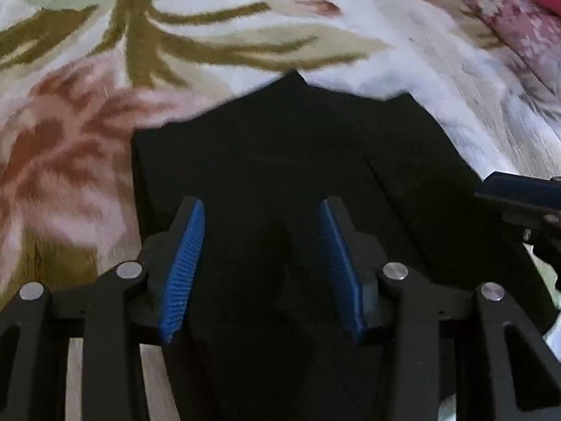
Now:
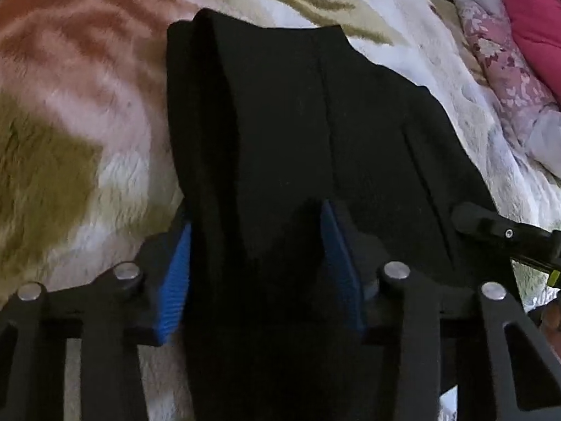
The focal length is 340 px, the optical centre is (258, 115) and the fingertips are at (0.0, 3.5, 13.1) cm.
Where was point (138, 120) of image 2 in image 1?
[117, 221]
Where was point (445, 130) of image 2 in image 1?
[431, 132]
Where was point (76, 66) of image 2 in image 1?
[68, 194]
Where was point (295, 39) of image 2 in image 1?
[239, 108]
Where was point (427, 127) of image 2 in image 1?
[409, 139]
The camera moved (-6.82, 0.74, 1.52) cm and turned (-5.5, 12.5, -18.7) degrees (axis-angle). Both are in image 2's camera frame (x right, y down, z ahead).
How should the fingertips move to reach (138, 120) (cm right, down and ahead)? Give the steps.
Match in image 1: (117, 221)
Lens distortion: too large to triangulate
Depth ≈ 12.4 cm
Right of the camera ≈ -4.6 cm
Down from the camera ≈ 0.2 cm
Offset = (right, down, depth) − fingertips = (-4.6, 0.2, 12.4) − (0.0, 3.5, 13.1) = (-4.6, -3.3, -0.7) cm
Would closing now pinch that exact spot? no
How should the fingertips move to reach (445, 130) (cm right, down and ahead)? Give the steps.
Match in image 1: (431, 132)
Lens distortion: too large to triangulate
Depth ≈ 18.8 cm
Right of the camera ≈ 11.6 cm
Down from the camera ≈ 0.9 cm
Offset = (right, down, depth) − fingertips = (11.6, 0.9, 18.8) − (0.0, 3.5, 13.1) = (11.6, -2.6, 5.7) cm
Would closing now pinch that exact spot? no
